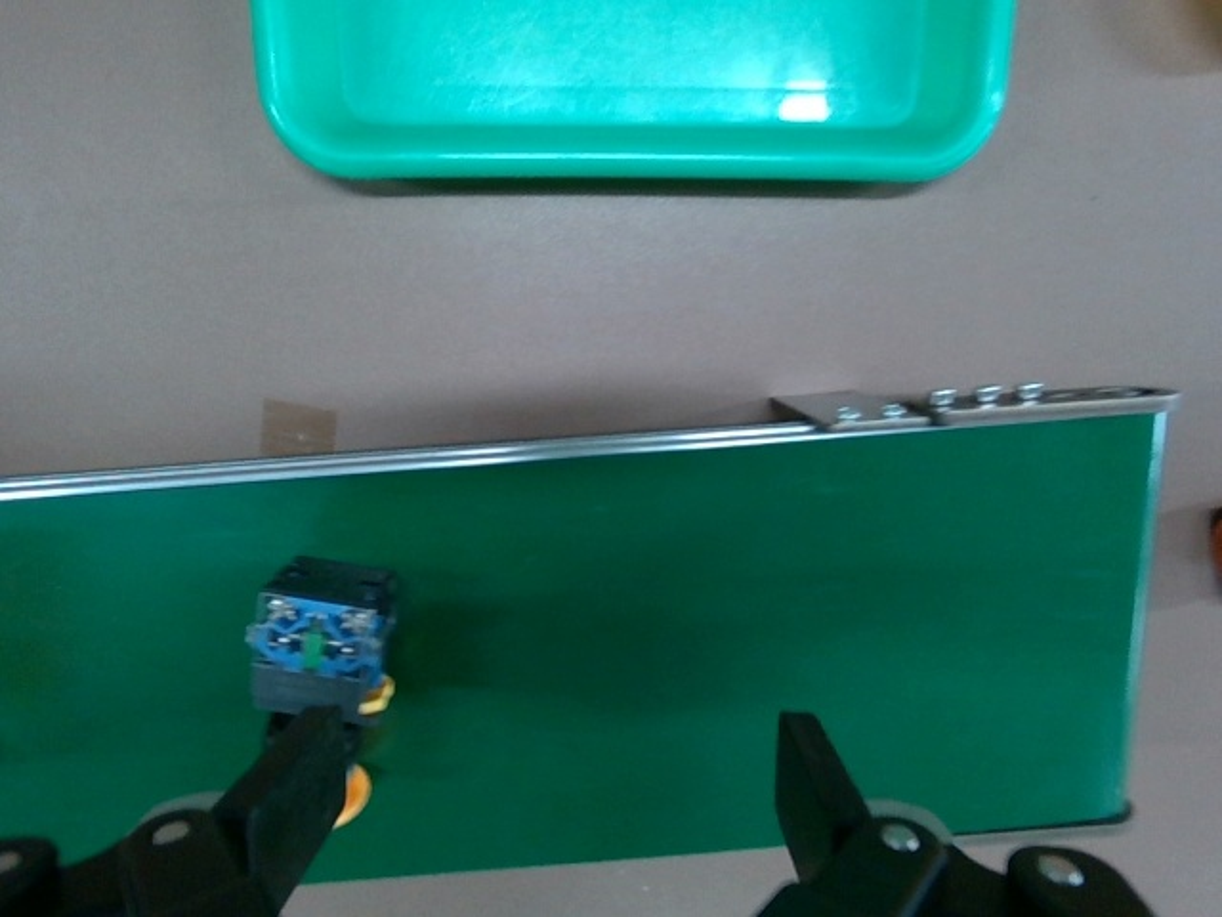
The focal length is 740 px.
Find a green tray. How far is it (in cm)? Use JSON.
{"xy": [881, 90], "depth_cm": 27.0}
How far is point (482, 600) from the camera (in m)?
0.236
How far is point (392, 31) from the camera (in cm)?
26.2
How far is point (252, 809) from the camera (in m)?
0.113
